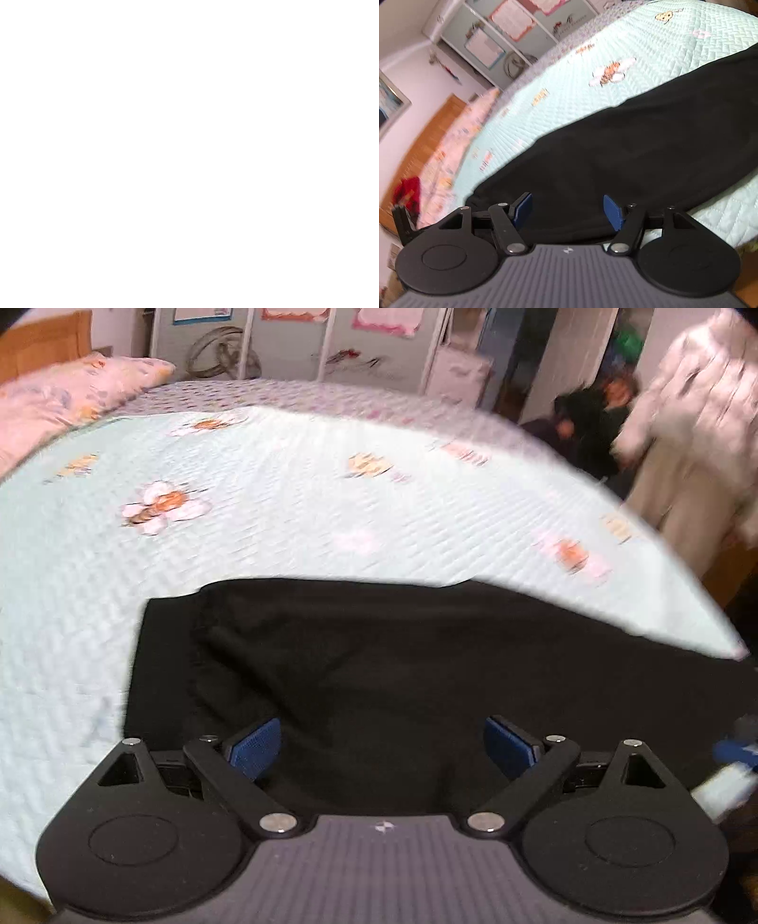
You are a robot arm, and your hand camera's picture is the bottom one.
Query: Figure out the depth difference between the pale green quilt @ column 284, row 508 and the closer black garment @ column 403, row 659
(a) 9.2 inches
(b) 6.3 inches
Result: (b) 6.3 inches
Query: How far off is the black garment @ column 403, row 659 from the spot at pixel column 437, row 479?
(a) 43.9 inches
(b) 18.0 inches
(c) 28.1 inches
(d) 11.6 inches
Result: (b) 18.0 inches
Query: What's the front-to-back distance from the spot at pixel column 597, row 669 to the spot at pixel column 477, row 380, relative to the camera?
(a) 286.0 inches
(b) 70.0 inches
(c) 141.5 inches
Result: (b) 70.0 inches
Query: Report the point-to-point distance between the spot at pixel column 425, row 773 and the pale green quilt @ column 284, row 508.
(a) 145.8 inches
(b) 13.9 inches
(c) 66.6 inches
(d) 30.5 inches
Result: (b) 13.9 inches
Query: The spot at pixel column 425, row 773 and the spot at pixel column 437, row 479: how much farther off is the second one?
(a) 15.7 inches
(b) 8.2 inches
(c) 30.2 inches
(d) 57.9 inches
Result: (a) 15.7 inches
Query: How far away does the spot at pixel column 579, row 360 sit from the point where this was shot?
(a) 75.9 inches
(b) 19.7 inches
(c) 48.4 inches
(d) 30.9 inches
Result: (a) 75.9 inches
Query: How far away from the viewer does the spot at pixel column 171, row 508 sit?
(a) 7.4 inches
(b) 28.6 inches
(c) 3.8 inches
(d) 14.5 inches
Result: (d) 14.5 inches
